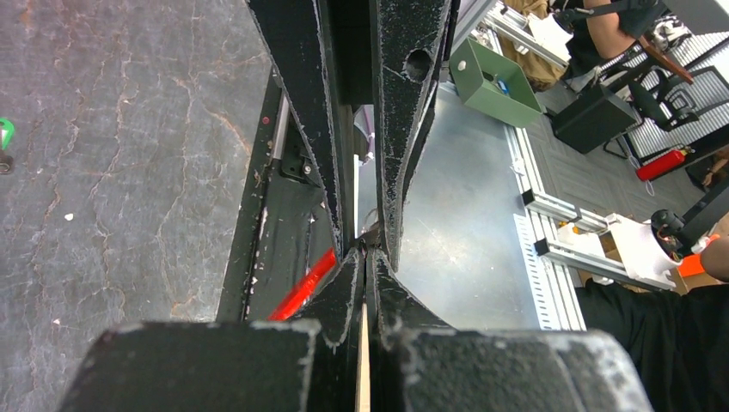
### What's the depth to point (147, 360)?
3.2 cm

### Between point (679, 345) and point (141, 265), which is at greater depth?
point (679, 345)

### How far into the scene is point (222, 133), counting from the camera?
47.8 cm

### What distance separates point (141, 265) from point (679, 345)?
97.6 cm

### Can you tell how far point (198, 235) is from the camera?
40.2 cm

